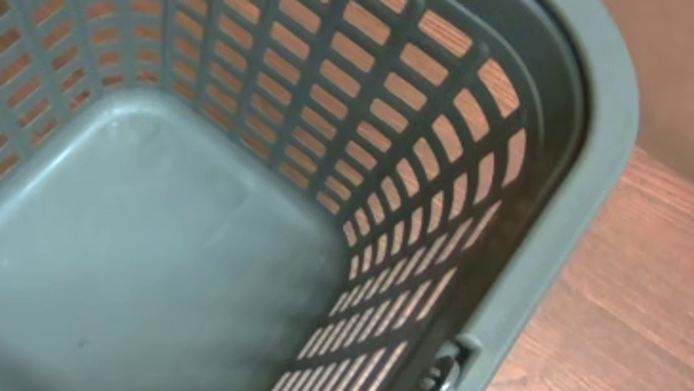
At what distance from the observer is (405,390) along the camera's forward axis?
0.614 feet

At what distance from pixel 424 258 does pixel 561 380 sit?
0.26 m

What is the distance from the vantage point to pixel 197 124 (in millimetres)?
473

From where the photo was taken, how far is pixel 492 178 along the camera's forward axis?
28.7 cm

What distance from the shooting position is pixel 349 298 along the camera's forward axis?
407mm

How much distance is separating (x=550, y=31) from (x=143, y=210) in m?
0.31

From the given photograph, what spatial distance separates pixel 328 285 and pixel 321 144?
0.342 ft

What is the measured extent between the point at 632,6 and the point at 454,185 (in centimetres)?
32.2

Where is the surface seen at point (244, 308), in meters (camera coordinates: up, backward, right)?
(-0.080, -0.433, -0.073)

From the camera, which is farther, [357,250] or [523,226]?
[357,250]

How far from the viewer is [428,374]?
18.6cm

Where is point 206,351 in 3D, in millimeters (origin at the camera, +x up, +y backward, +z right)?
(-108, -417, -97)

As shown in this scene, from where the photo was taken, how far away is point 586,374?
1.657 ft

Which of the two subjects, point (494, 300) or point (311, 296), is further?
point (311, 296)

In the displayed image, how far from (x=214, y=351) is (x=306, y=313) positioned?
0.230 feet

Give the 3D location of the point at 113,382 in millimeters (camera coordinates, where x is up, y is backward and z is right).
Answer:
(-125, -395, -156)

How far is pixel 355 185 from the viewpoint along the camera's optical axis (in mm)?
418

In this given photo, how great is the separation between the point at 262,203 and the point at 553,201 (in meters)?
0.29

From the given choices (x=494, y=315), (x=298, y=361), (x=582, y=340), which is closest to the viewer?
(x=494, y=315)

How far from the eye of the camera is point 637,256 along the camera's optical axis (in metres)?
0.56

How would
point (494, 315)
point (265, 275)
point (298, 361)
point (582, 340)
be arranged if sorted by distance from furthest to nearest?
point (582, 340) > point (265, 275) > point (298, 361) > point (494, 315)

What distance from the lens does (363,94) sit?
1.125 feet

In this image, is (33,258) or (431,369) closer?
(431,369)
